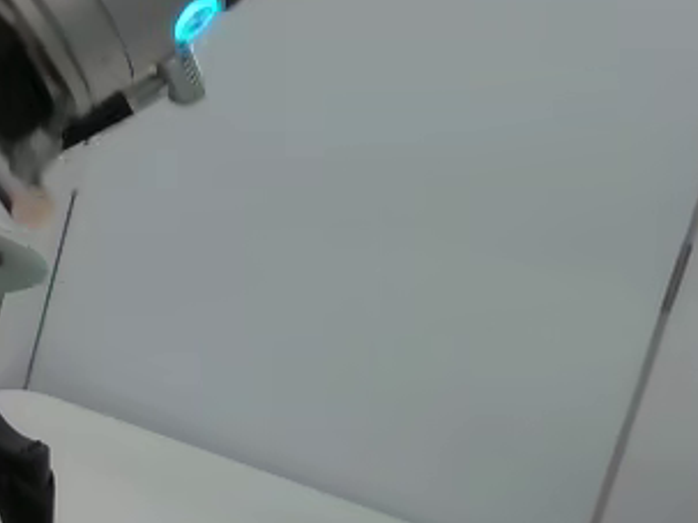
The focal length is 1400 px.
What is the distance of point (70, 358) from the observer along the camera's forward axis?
0.96 m

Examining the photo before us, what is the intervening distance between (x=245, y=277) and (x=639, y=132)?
0.27 metres

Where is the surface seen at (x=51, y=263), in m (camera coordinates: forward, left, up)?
(0.960, 0.205, -0.002)

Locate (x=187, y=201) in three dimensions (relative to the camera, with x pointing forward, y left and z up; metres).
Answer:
(0.933, 0.108, 0.040)

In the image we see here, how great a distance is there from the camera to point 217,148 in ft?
3.04

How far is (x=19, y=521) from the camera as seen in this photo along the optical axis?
45.5 centimetres

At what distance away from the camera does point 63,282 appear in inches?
37.78

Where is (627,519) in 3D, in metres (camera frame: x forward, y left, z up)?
(0.872, -0.173, -0.161)

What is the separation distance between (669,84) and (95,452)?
1.352ft

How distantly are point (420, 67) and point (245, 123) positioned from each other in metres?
0.12

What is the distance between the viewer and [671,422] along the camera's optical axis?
2.831ft

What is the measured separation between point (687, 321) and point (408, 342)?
0.17 meters

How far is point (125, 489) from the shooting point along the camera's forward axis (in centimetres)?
79.8

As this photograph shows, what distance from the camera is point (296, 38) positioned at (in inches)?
35.81

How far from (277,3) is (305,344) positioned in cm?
22.2

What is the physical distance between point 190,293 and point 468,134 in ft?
0.70

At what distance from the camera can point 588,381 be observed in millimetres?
874

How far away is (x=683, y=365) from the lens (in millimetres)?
860
